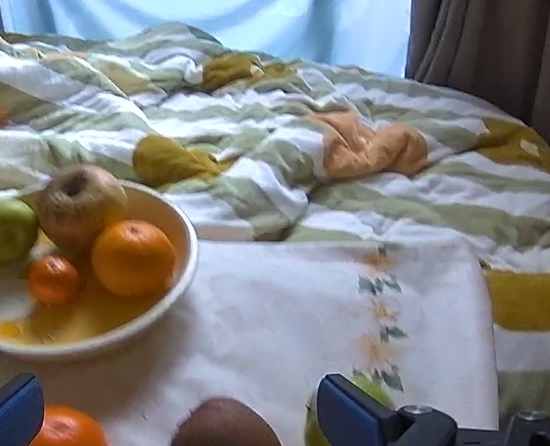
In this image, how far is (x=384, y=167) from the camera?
92.1 centimetres

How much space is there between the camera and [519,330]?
0.527 metres

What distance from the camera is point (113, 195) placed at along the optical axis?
1.254 ft

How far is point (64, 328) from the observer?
0.339 m

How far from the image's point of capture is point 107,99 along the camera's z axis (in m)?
0.984

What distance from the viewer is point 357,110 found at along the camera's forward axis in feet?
3.471

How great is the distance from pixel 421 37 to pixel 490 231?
0.765 metres

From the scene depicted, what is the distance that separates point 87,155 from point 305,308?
1.905 ft

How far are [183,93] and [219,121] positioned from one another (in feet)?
0.603

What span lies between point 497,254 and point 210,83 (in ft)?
2.388

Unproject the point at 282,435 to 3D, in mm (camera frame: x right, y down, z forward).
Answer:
(7, 126, 299)

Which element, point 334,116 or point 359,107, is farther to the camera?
point 359,107

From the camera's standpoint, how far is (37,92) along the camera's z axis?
3.138ft

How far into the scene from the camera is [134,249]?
34.9 cm

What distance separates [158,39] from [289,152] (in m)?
0.656

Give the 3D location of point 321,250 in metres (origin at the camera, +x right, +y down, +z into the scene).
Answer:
(0.040, 0.023, 0.454)

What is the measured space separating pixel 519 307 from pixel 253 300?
1.116ft

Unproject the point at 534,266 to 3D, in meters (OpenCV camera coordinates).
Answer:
(0.392, 0.058, 0.723)

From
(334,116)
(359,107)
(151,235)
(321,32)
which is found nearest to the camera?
(151,235)

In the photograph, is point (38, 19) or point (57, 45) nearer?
point (57, 45)

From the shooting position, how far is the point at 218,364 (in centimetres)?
33.7

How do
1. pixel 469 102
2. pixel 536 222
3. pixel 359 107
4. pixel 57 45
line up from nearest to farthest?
pixel 536 222
pixel 359 107
pixel 469 102
pixel 57 45

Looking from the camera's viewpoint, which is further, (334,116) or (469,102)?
(469,102)
